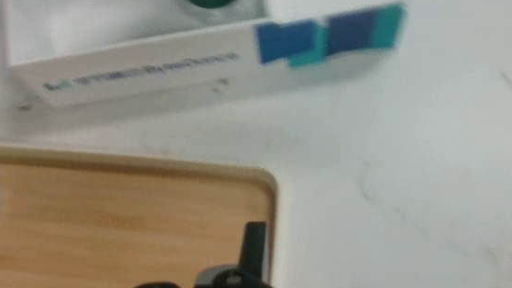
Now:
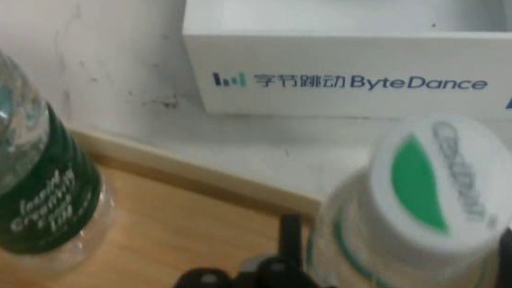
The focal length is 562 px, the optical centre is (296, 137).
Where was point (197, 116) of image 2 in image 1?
[47, 112]
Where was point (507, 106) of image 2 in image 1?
[260, 63]
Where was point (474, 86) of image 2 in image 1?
[228, 56]
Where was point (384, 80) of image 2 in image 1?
[168, 65]
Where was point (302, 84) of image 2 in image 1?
[112, 78]
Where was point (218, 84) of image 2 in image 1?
[52, 89]
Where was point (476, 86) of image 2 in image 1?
[229, 56]
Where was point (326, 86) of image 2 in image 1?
[130, 76]
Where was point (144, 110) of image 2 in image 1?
[6, 115]
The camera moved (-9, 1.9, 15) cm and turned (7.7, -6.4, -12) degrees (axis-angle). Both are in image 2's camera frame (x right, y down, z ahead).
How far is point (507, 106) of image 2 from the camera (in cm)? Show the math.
In image 1: (260, 63)
Lens distortion: small
Corrected for the turn = (260, 63) rotated by (-7.7, 6.4, 12) degrees = (331, 139)
Parallax in x = 331 - 507 = -176 px
Pixels from centre = 331 - 296 = 35 px
Depth = (focal length * move right - pixels from centre * move ahead) / parallax = (562 * (-9) - 35 * 15) / (-176) = (-5058 - 525) / (-176) = -5583 / (-176) = 31.7 cm
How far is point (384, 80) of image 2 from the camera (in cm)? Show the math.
In image 1: (168, 65)
Lens distortion: small
Corrected for the turn = (168, 65) rotated by (-7.7, 6.4, 12) degrees = (243, 123)
Parallax in x = 243 - 384 = -141 px
Pixels from centre = 243 - 296 = -53 px
Depth = (focal length * move right - pixels from centre * move ahead) / parallax = (562 * (-9) - (-53) * 15) / (-141) = (-5058 - (-795)) / (-141) = -4263 / (-141) = 30.2 cm
